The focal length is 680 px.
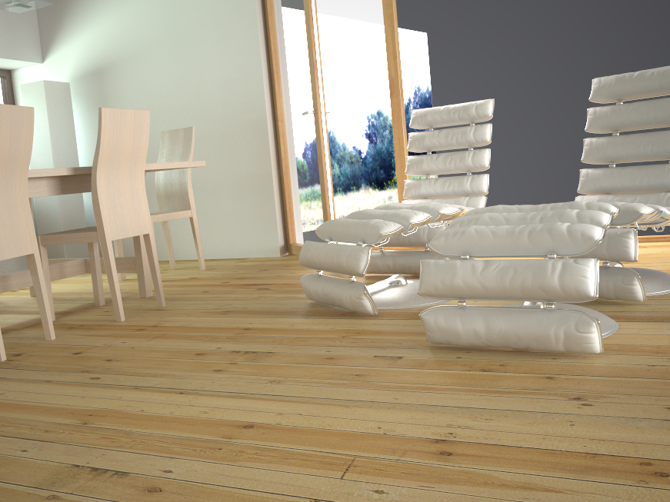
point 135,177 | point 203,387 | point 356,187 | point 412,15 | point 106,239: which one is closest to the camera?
point 203,387

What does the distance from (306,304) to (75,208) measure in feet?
10.4

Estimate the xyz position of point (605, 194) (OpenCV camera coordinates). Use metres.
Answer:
(1.27, -0.27, 3.26)

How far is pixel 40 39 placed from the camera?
19.1 ft

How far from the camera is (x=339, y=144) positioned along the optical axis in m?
26.1

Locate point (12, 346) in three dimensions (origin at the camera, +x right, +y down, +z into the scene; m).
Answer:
(-1.39, 0.41, 2.92)

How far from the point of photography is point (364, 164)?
27.4 meters

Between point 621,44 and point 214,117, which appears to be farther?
point 214,117

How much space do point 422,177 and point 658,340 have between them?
276 cm

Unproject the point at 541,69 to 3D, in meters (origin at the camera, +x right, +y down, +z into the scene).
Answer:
(1.33, -1.17, 4.40)

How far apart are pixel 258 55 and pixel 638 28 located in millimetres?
2568

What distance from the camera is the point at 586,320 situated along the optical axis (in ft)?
6.70

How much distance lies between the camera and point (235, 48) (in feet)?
16.7

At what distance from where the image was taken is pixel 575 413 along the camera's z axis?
1667 mm

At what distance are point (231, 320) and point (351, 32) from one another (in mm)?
25308

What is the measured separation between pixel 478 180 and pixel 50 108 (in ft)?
11.5

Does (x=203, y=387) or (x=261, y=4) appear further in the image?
(x=261, y=4)

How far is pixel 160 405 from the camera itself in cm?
198

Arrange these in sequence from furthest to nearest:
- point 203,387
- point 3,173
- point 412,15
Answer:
point 412,15 → point 3,173 → point 203,387

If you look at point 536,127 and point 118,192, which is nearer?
point 118,192

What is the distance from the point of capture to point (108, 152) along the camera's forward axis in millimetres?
3202

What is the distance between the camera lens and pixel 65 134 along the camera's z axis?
554 centimetres

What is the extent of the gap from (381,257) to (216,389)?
188cm
